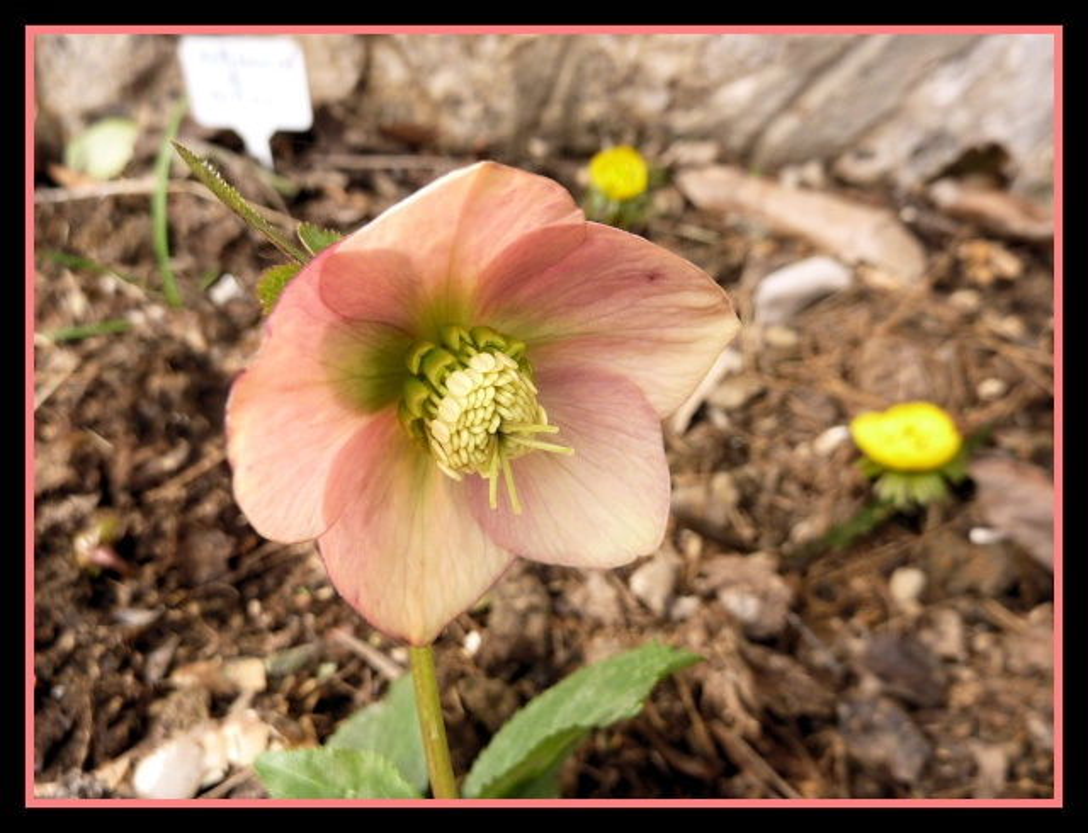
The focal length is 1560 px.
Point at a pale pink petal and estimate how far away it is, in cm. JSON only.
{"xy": [305, 408], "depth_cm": 18.7}
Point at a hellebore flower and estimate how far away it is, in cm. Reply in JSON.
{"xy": [471, 396], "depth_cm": 19.1}
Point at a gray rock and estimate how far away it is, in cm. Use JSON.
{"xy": [798, 288], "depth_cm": 34.2}
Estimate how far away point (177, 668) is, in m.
0.26
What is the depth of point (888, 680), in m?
0.28
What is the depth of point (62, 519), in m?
0.27
